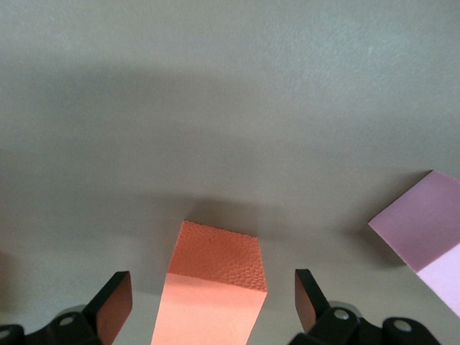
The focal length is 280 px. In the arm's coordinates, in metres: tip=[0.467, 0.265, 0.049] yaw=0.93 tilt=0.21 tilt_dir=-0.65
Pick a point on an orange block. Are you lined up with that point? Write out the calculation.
Orange block: pixel (214, 290)
Going straight down, the gripper lands at: (213, 269)
Gap right in the picture: about 0.000 m
Gap up in the picture: about -0.007 m
Picture right, in the arm's axes = (cos(yaw), sin(yaw)) = (cos(0.93), sin(0.93)) = (0.598, 0.802)
Picture up, in the arm's axes = (-sin(yaw), cos(yaw)) = (-0.802, 0.598)
Move = gap right * picture right + gap up * picture up = 0.000 * (0.598, 0.802) + (-0.007) * (-0.802, 0.598) = (0.006, -0.004) m
New position = tip + move = (0.467, 0.265) + (0.006, -0.004) = (0.473, 0.261) m
Distance to move = sqrt(0.006^2 + (-0.004)^2) = 0.007 m
Lined up (within 0.02 m)? 0.007 < 0.02, so yes
